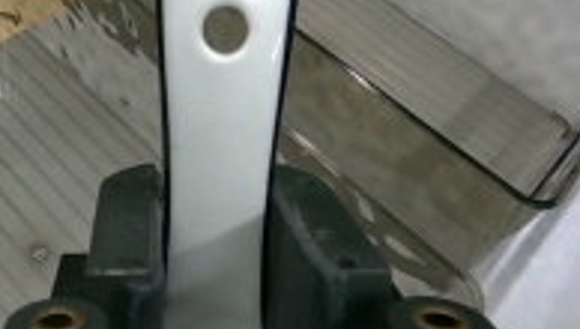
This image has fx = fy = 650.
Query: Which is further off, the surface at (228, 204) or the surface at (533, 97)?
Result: surface at (533, 97)
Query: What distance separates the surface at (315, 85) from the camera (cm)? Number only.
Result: 27.2
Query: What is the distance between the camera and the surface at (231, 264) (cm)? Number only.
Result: 8.8
